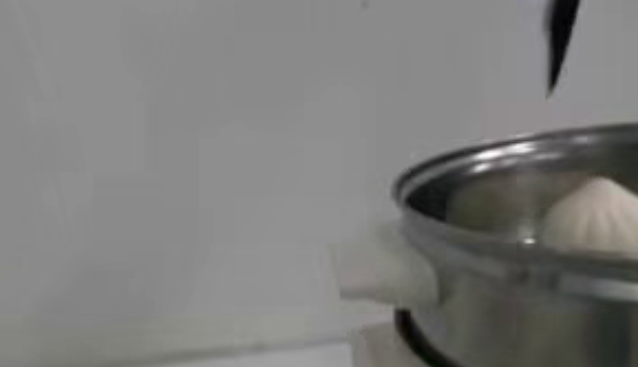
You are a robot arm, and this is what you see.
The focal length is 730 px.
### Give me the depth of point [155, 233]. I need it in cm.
69.3 cm.

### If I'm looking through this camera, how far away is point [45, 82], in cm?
64.9 cm.

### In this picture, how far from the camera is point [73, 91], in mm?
655 mm.

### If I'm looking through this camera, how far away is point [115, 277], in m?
0.697 m.

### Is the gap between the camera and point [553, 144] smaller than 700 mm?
Yes.

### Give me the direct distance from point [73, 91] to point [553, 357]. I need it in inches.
20.1 in.

